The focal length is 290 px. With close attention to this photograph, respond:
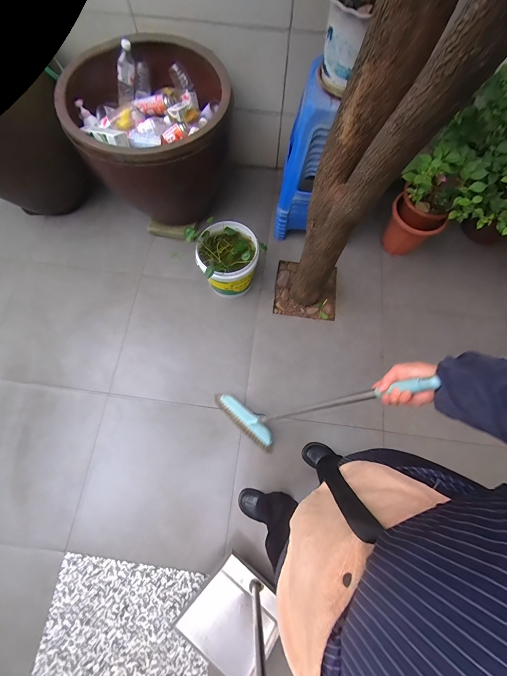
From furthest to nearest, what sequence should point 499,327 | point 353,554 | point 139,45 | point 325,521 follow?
point 499,327 → point 139,45 → point 325,521 → point 353,554

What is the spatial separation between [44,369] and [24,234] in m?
0.703

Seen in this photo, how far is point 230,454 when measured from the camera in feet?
3.924

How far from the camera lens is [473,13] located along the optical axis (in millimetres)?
333

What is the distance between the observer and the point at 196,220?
1436 millimetres

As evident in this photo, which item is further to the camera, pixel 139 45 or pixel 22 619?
pixel 139 45

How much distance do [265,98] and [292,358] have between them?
1.201 m

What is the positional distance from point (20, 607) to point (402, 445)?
1.531m

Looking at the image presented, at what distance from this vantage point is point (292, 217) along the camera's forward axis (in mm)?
1347

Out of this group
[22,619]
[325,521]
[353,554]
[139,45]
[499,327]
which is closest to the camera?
[353,554]

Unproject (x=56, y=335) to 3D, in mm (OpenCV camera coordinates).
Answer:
(-919, -11, 1363)

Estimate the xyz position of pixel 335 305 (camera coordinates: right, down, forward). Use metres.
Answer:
(0.391, -0.156, 1.394)

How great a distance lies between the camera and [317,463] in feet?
3.689

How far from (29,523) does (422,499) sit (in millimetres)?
1370

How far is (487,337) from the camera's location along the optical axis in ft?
4.386

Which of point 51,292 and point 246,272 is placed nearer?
point 246,272

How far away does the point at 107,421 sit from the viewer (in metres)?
1.238

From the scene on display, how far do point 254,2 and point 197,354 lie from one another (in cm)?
135.8

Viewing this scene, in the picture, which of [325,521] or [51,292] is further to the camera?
[51,292]

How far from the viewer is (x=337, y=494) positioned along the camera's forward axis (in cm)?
40.6

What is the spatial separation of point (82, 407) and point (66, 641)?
2.583 feet

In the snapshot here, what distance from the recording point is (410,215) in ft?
3.995

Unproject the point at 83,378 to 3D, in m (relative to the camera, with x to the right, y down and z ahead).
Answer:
(-0.760, 0.180, 1.304)
